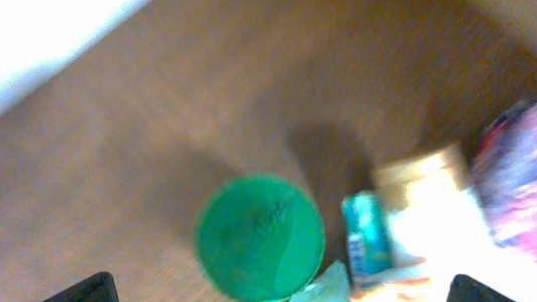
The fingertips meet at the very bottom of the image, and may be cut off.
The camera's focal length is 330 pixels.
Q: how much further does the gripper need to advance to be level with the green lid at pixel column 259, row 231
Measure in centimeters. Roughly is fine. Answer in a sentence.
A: Depth-wise, along the approach, the green lid at pixel column 259, row 231 lies in front of the fingers by 7 cm.
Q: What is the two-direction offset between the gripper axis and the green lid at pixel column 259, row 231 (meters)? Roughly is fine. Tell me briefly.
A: You'd move 0.01 m left and 0.03 m down.
